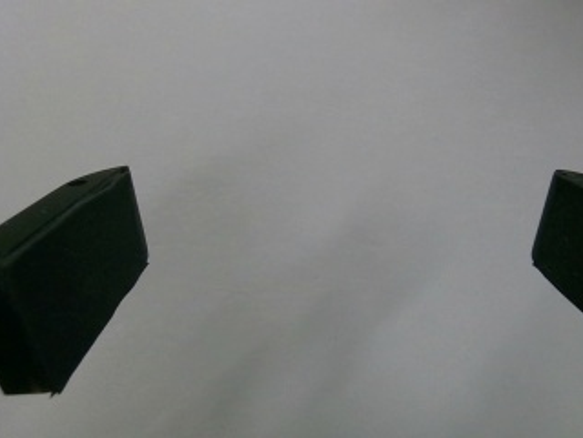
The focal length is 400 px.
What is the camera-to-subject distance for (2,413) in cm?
15.5

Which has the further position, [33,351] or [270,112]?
[270,112]

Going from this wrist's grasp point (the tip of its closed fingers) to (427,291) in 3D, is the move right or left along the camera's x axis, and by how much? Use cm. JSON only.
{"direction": "right", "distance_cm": 4.9}

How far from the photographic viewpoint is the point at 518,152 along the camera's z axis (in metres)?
0.210

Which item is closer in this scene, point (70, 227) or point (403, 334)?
point (70, 227)

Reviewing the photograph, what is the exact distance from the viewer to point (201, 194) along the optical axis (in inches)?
7.88

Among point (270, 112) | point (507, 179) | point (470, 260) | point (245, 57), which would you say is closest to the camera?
point (470, 260)

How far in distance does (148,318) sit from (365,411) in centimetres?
9.7

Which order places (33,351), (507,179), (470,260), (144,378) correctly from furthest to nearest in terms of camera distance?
(507,179), (470,260), (144,378), (33,351)

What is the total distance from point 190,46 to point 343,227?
0.156 meters

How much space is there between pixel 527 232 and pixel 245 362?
14.7cm

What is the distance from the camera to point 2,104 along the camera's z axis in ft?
0.752

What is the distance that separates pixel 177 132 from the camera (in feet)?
0.718

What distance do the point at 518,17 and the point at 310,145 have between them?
186 millimetres

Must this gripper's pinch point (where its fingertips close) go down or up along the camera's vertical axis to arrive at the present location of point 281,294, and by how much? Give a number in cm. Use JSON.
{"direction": "down", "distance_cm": 3.8}

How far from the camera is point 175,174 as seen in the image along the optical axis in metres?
0.206

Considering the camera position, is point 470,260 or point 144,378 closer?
point 144,378

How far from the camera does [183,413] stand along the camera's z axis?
15.3 cm

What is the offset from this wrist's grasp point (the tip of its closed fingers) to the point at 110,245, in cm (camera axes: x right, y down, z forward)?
(-4.7, 1.0, -2.7)

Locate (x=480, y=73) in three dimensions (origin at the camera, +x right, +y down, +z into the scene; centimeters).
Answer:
(11.8, -9.1, 23.9)

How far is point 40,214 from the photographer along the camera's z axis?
71 millimetres

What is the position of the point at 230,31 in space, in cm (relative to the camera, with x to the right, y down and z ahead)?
(-3.9, -12.1, 25.9)

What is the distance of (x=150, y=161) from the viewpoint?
210 mm

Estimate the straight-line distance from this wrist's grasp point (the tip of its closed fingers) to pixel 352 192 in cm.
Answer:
9.5

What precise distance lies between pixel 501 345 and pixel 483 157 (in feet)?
0.328

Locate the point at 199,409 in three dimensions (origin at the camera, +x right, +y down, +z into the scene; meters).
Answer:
(-0.035, 0.073, 0.153)

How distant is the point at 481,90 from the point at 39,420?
272 mm
